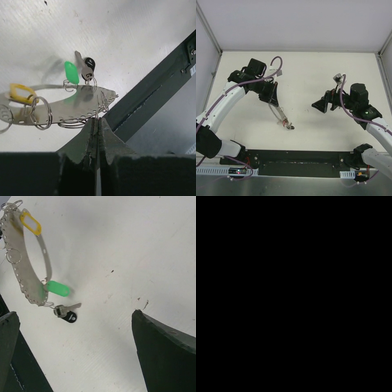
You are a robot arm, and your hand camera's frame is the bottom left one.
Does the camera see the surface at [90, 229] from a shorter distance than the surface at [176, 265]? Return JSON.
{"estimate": false}
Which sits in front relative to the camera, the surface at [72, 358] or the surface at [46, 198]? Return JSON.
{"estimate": "surface at [72, 358]"}
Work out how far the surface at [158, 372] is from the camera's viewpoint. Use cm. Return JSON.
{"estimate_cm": 10.4}
